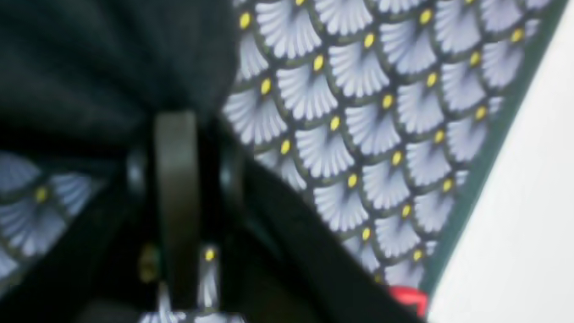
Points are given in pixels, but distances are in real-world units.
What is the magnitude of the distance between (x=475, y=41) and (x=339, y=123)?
79 mm

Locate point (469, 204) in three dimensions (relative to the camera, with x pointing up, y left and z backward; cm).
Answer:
(-2.4, -9.5, -26.9)

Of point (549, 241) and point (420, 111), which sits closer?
point (420, 111)

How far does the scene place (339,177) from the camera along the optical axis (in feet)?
0.752

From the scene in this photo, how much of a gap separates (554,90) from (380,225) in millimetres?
121

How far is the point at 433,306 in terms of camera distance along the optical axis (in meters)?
0.273

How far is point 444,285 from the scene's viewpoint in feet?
0.898

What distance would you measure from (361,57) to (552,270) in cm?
19.3

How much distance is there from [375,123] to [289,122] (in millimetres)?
43

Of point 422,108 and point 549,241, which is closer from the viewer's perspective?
point 422,108

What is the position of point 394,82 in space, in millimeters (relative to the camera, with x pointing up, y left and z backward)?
(36, -48, -230)

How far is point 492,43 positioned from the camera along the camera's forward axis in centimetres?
25.1

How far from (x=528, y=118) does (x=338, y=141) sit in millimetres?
115

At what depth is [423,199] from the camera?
0.254 meters

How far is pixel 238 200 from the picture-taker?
0.088 metres

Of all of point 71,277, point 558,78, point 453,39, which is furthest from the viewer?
point 558,78

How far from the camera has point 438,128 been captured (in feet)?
0.813

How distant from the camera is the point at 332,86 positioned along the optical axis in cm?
22.0

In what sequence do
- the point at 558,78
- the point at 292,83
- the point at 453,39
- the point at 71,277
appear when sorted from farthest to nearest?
1. the point at 558,78
2. the point at 453,39
3. the point at 292,83
4. the point at 71,277

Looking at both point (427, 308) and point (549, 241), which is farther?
point (549, 241)

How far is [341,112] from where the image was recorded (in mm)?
224

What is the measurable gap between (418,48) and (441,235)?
0.100 meters

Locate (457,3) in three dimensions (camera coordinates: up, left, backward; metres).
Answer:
(0.072, -0.076, -0.236)
